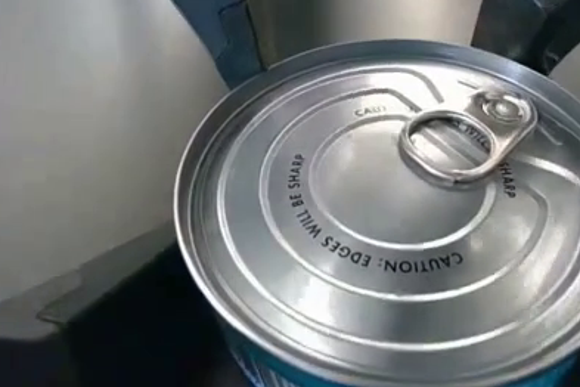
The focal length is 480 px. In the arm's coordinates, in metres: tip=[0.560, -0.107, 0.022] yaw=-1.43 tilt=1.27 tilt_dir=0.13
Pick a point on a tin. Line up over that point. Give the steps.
Tin: at (412, 244)
Going straight down, the gripper lands at: (401, 226)
Error right in the picture ≈ -0.001 m
Error up in the picture ≈ -0.019 m
Picture right, in the arm's axes = (cos(yaw), sin(yaw)) = (cos(-1.43), sin(-1.43)) = (0.140, -0.990)
Picture up, in the arm's axes = (-sin(yaw), cos(yaw)) = (0.990, 0.140)
Move = error right * picture right + error up * picture up = -0.001 * (0.140, -0.990) + (-0.019) * (0.990, 0.140) = (-0.019, -0.002) m
Goal = tip + move = (0.560, -0.107) + (-0.019, -0.002) = (0.541, -0.109) m
Length of the move = sqrt((-0.019)^2 + (-0.002)^2) = 0.019 m
Lined up before the move (within 0.02 m)? 0.019 < 0.02, so yes
